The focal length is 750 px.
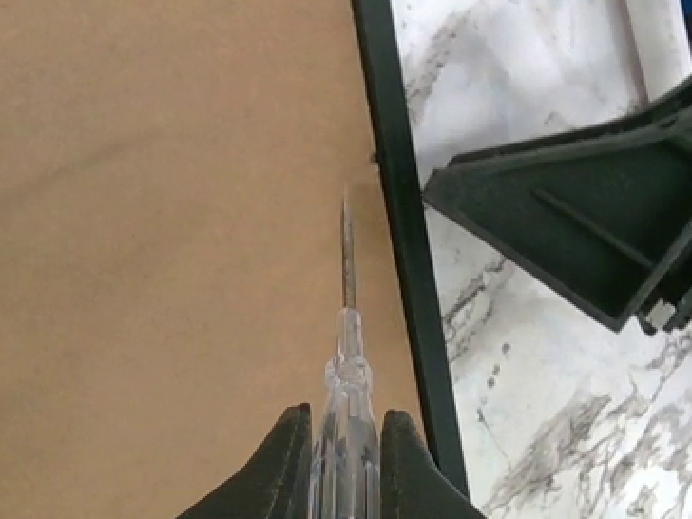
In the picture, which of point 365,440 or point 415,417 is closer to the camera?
point 365,440

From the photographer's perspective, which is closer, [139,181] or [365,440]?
[365,440]

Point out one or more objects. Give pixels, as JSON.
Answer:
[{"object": "clear-handled screwdriver", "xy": [345, 516]}]

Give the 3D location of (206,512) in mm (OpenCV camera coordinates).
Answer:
(-17, 31, 91)

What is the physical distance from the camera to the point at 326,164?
0.905 feet

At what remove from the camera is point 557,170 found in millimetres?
248

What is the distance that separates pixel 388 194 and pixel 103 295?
11.7cm

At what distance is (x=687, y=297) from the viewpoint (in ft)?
0.788

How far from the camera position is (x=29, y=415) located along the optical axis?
0.215m

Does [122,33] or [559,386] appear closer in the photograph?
[122,33]

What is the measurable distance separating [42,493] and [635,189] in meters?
0.207

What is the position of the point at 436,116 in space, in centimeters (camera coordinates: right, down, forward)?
(3.9, -6.0, 32.4)

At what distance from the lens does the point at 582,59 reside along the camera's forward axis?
384mm

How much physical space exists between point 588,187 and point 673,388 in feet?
0.896

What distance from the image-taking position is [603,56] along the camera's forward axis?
395 mm

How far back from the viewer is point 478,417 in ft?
1.141

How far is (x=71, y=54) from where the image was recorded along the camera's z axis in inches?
8.67

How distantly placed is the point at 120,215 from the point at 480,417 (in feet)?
0.650
